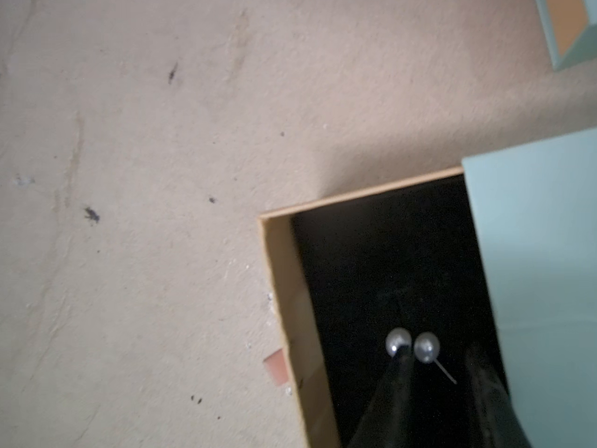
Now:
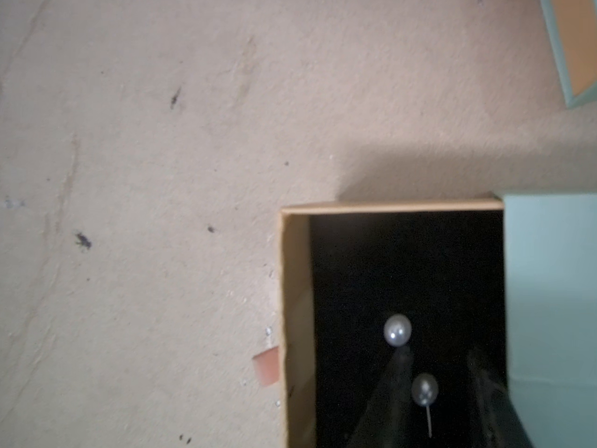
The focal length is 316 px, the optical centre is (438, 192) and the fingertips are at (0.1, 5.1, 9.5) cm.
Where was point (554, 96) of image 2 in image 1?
[541, 59]
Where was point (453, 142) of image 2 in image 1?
[443, 108]
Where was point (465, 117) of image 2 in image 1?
[453, 82]
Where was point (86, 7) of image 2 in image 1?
out of view
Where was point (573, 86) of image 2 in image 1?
[558, 46]
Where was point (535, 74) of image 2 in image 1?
[522, 37]
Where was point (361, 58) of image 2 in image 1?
[351, 28]
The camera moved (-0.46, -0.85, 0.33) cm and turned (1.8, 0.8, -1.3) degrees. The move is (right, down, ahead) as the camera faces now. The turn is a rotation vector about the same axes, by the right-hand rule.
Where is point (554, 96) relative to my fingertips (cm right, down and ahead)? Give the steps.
In image 1: (541, 59)
Lens distortion: small, but non-square pixels can throw off triangulation
Depth: about 11.0 cm
Right of the camera: about 4.1 cm
Down from the camera: about -3.1 cm
From the fingertips = (right, down, depth) - fingertips = (4.1, -3.1, 11.0) - (0.1, 5.1, 9.5) = (4.0, -8.2, 1.5) cm
Between the fingers? no
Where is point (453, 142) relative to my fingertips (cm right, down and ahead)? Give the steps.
In image 1: (443, 108)
Lens distortion: small
With the camera's turn undone = (443, 108) rotated by (-1.8, -0.8, 1.3) degrees = (440, 119)
Shift in y = 119 - 142 = -23 px
Pixels from centre = 119 - 192 = -73 px
Depth = (focal length * move down - pixels from centre * move ahead) / shift = (316 * (-0.85) - (-73) * 0.33) / (-23) = (-268.6 - (-24.09)) / (-23) = -244.51 / (-23) = 10.6 cm
Right of the camera = (x - centre x) * depth / focal length = (453 - 438) * 10.6 / 316 = 0.5 cm
Down from the camera = (y - centre y) * depth / focal length = (142 - 192) * 10.6 / 316 = -1.7 cm
From the fingertips = (right, down, depth) - fingertips = (0.5, -1.7, 10.6) - (0.1, 5.1, 9.5) = (0.4, -6.8, 1.1) cm
Between the fingers? no
